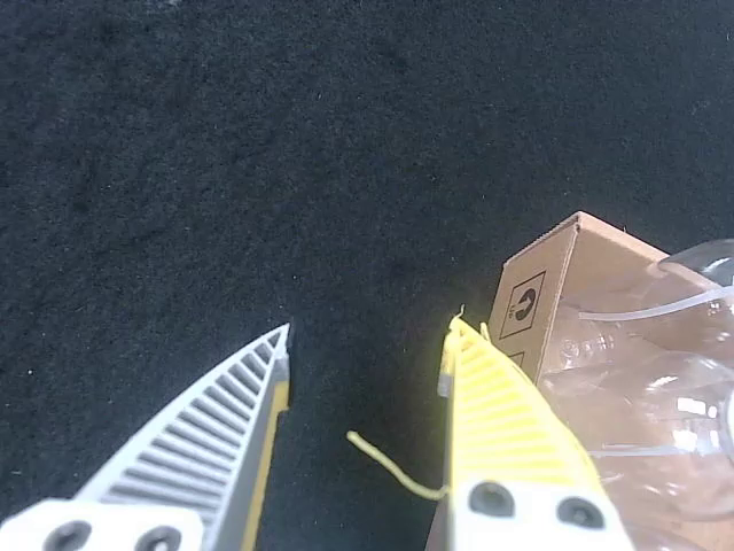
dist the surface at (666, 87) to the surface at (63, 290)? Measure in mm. Around 298mm.
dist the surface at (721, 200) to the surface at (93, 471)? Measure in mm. Around 297mm.
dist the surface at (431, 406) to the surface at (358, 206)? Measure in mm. Around 84mm.
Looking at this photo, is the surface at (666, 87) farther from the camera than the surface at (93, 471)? Yep.
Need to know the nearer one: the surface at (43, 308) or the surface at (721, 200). The surface at (43, 308).
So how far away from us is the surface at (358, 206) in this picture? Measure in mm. Around 213mm.
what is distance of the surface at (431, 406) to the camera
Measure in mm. Around 195mm.
